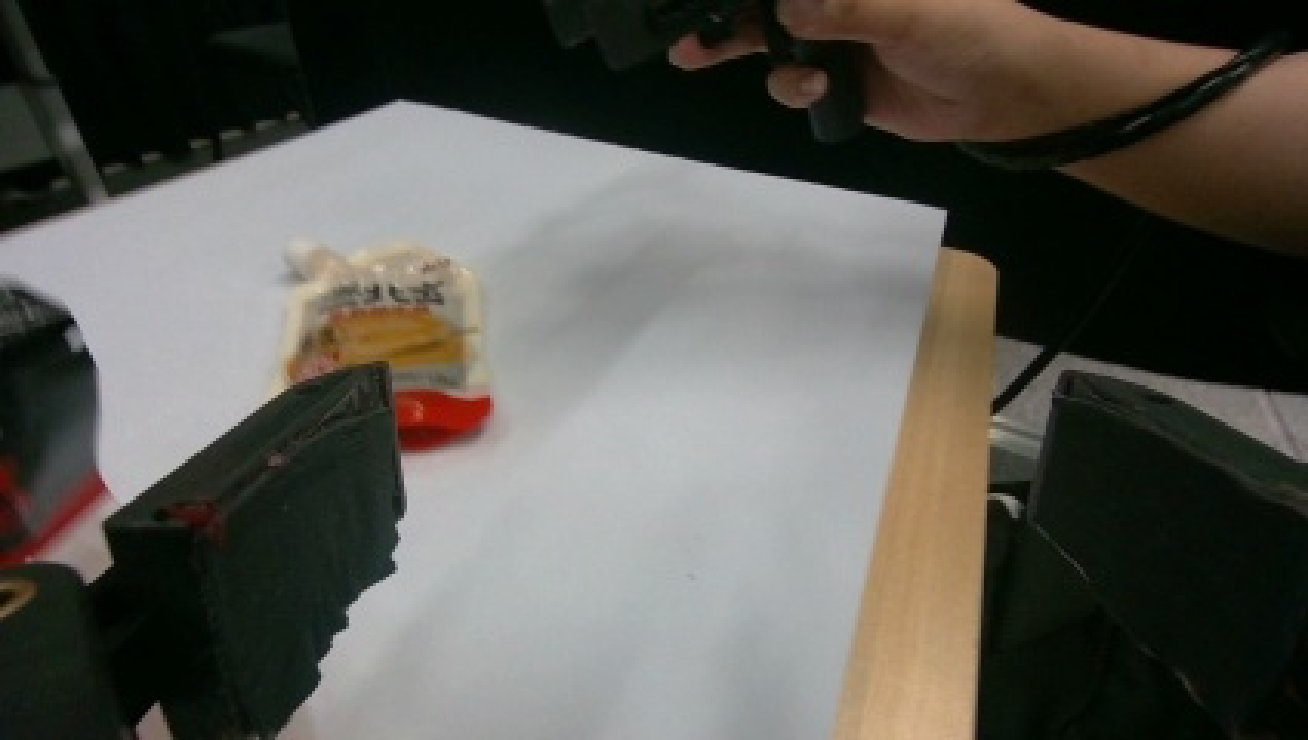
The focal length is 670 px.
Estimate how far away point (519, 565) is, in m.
0.229
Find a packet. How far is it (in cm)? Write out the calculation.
Position in the image: (384, 306)
Edges: (285, 345), (482, 345)
Span in the image = 482 - 285 = 197 px
True span ≈ 8.9 cm
Distance = focal length · true span / span in the image = 670 · 8.9 / 197 = 30.3 cm
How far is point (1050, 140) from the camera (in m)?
0.301
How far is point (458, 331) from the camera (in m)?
0.320
